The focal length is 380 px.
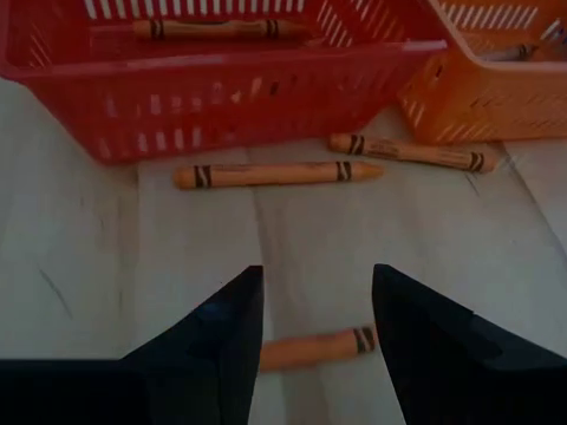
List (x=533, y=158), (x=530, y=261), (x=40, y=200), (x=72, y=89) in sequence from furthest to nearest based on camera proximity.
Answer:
(x=533, y=158) > (x=530, y=261) > (x=40, y=200) > (x=72, y=89)

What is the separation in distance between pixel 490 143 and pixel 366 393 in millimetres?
148

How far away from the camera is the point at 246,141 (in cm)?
17.0

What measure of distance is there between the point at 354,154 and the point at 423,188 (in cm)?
3.6

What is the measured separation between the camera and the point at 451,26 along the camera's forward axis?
0.144 metres

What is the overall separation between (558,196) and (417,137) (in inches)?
3.03

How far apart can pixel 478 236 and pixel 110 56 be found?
194 millimetres

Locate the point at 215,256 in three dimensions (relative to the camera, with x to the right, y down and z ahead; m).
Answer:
(-0.025, 0.017, 0.144)

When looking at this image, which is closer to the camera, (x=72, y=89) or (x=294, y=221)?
(x=72, y=89)

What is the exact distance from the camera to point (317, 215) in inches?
6.34

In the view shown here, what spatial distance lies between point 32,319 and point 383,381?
11.8 centimetres

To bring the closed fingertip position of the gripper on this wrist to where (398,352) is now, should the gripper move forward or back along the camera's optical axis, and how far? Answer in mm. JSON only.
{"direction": "back", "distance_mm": 23}

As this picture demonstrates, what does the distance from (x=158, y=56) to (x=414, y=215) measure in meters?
0.148

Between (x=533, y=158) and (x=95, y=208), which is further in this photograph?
(x=533, y=158)

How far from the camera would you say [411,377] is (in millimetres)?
80

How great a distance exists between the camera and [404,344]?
0.083 metres

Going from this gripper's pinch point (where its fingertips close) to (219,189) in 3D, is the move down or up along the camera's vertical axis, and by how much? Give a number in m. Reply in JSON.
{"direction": "up", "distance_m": 0.028}

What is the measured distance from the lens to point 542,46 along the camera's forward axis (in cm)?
25.4

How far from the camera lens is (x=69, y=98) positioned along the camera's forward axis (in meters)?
0.116

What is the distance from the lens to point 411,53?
14.0 cm

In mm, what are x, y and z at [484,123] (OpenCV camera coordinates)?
(94, -42, 179)

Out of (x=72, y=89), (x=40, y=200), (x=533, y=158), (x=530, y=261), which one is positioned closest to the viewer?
(x=72, y=89)

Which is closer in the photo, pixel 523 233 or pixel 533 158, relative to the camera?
pixel 523 233

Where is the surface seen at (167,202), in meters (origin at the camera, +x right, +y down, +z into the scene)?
(-0.046, -0.004, 0.153)

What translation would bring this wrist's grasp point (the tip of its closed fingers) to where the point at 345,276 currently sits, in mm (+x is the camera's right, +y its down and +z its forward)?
(14, 6, 40)

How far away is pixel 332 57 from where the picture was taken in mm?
134

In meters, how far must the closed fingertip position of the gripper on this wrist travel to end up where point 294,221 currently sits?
0.051
